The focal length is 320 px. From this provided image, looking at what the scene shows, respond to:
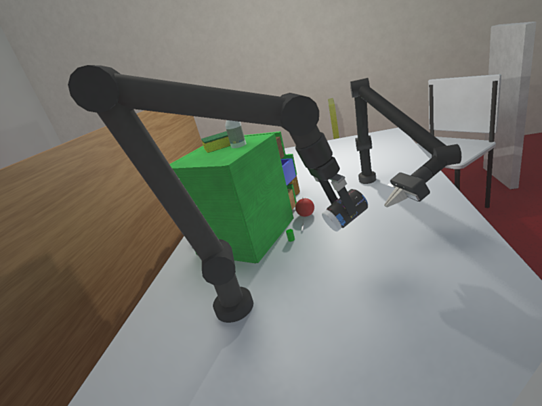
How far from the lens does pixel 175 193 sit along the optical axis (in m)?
0.695

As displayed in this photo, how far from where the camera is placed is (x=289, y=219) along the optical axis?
1.231m

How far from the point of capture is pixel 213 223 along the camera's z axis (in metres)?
1.048

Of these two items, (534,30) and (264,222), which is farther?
(534,30)

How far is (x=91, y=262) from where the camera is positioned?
3.743ft

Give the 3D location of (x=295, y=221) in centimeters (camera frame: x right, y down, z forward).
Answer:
(9.3, 7.2, 123.7)

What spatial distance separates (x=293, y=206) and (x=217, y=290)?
577 millimetres

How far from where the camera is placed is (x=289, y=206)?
122.9 centimetres

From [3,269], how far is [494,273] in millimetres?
1258

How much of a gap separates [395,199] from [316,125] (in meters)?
0.388

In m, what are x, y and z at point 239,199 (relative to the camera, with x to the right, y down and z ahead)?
(-0.093, -0.009, 0.949)

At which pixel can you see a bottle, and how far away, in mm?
[235, 134], 1038 mm

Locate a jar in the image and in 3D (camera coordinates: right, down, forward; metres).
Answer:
(339, 212), at (0.171, 0.023, 0.798)

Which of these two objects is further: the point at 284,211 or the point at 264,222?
the point at 284,211

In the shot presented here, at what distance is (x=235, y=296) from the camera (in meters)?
0.832

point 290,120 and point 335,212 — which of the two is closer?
point 290,120

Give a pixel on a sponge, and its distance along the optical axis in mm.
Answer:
(216,142), 1080 mm

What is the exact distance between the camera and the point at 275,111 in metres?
0.660

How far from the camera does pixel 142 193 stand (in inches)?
58.62

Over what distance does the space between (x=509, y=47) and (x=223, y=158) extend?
213.9cm
